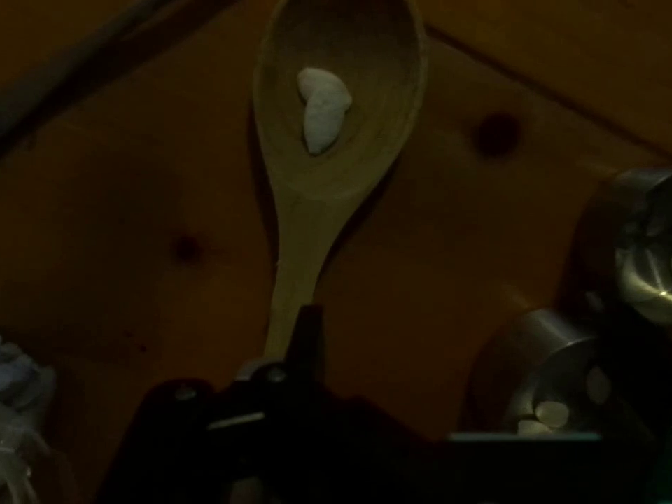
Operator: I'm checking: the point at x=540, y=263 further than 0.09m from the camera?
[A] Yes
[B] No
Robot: [A] Yes
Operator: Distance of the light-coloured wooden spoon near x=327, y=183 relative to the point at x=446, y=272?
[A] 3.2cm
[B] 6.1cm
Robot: [B] 6.1cm
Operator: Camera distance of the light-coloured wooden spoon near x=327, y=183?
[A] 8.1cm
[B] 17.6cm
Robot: [B] 17.6cm
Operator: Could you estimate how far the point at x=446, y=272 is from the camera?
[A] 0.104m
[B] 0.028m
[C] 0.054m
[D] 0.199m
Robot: [D] 0.199m
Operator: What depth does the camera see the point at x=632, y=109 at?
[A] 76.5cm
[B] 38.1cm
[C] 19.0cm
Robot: [C] 19.0cm
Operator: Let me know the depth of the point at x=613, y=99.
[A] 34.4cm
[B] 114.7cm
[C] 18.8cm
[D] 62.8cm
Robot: [C] 18.8cm
